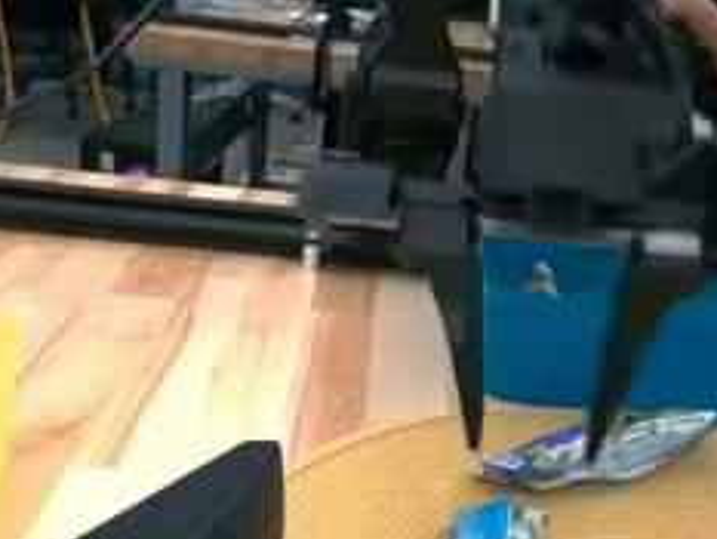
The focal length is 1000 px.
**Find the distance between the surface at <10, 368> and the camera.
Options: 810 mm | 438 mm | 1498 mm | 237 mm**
438 mm

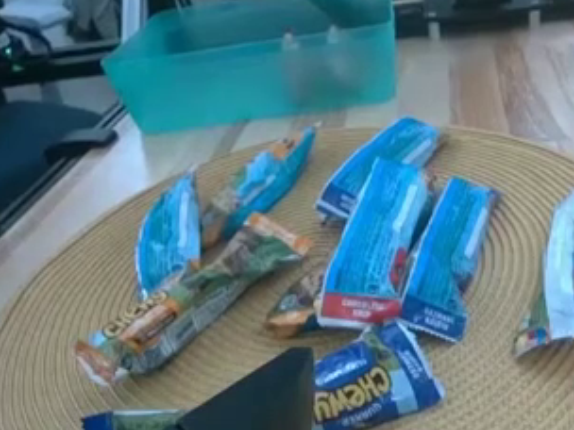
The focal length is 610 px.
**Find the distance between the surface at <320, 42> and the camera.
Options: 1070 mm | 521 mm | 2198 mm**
521 mm

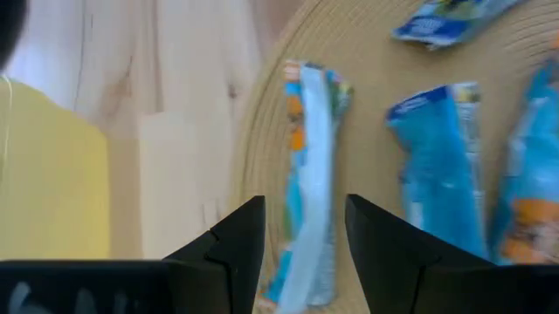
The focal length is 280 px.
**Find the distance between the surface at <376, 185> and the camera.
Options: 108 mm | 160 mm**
160 mm

